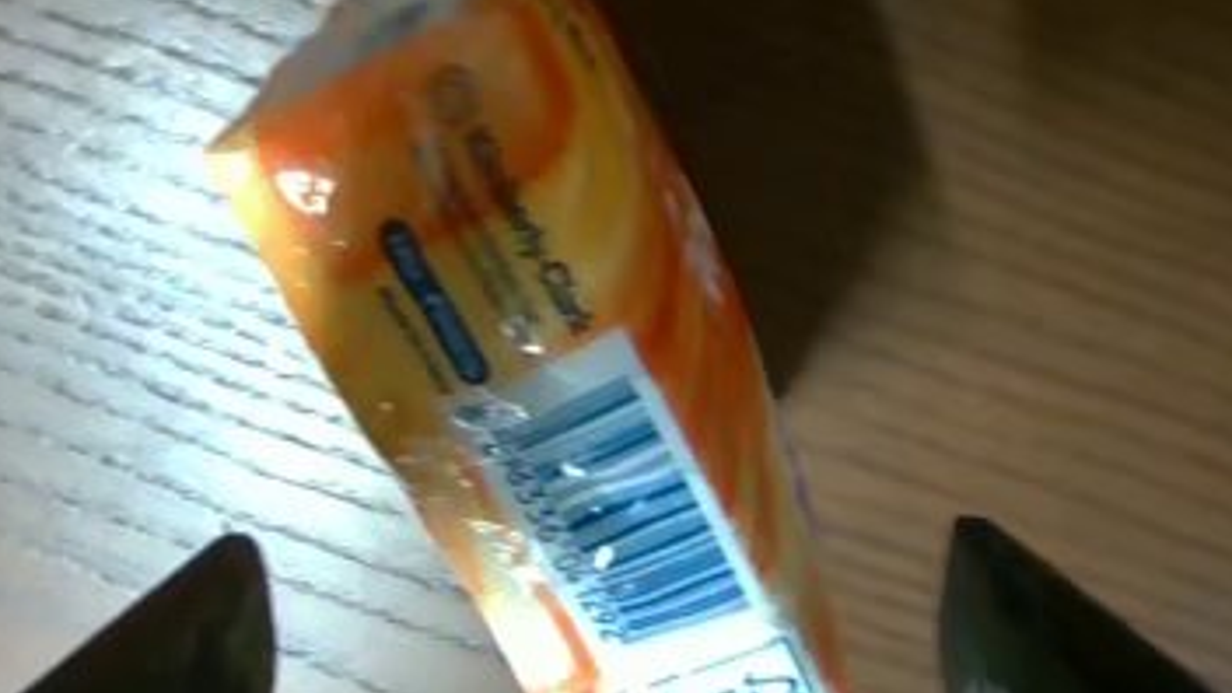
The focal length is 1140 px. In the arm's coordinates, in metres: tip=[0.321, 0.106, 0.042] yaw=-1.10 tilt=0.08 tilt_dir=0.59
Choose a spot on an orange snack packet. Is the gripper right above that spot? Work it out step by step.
Orange snack packet: pixel (442, 159)
Where the gripper would land: (582, 624)
Offset right in the picture: about -0.010 m
Offset up in the picture: about 0.041 m
Picture right, in the arm's axes = (cos(yaw), sin(yaw)) = (cos(-1.10), sin(-1.10)) = (0.454, -0.891)
Picture up, in the arm's axes = (-sin(yaw), cos(yaw)) = (0.891, 0.454)
Move = offset right * picture right + offset up * picture up = -0.010 * (0.454, -0.891) + 0.041 * (0.891, 0.454) = (0.032, 0.028) m
New position = tip + move = (0.321, 0.106) + (0.032, 0.028) = (0.353, 0.134) m
Distance to move = sqrt(0.032^2 + 0.028^2) = 0.043 m
Lined up (within 0.02 m)? 0.043 >= 0.02, so no
